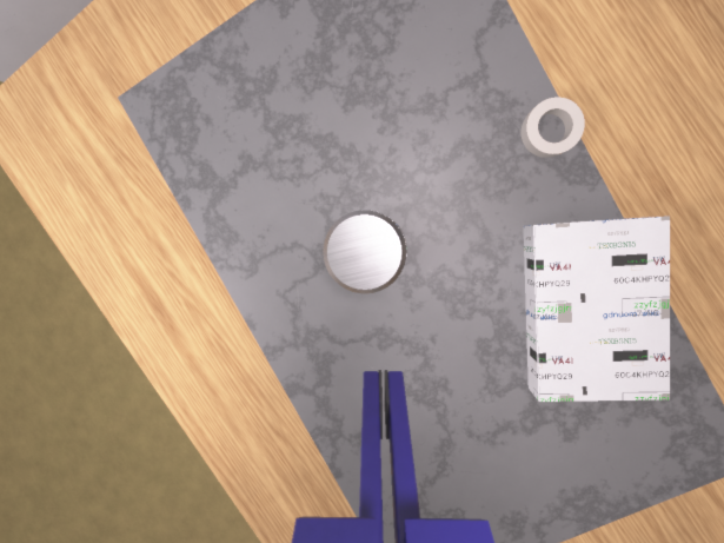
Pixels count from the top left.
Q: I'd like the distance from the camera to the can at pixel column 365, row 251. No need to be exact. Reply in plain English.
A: The estimated depth of the can at pixel column 365, row 251 from the camera is 30 cm.
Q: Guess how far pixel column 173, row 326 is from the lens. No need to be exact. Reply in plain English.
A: In camera coordinates, pixel column 173, row 326 has a depth of 46 cm.
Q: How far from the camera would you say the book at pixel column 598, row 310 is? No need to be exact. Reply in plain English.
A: The camera sees the book at pixel column 598, row 310 at a depth of 37 cm.
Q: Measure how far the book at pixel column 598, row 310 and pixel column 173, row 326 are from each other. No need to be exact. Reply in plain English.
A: Taking depth into account, the book at pixel column 598, row 310 and pixel column 173, row 326 are 46 cm apart.
